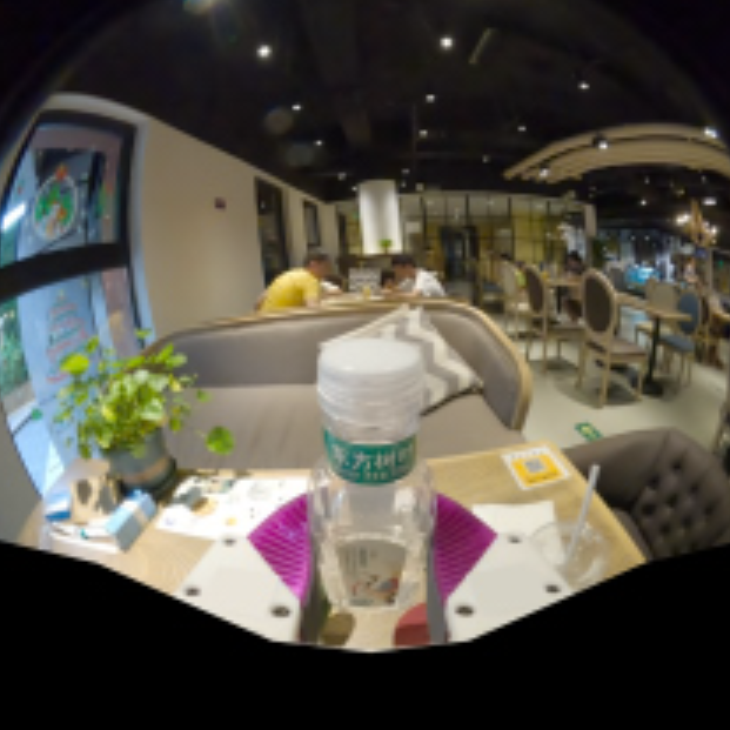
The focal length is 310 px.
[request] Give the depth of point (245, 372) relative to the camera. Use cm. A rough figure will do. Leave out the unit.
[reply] 140
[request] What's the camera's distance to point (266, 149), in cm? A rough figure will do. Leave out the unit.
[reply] 302
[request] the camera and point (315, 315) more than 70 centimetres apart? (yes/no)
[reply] Yes.
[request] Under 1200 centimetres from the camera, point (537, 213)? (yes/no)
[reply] Yes.
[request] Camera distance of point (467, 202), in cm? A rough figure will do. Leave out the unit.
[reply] 520
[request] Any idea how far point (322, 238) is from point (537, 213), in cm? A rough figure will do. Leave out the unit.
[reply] 445
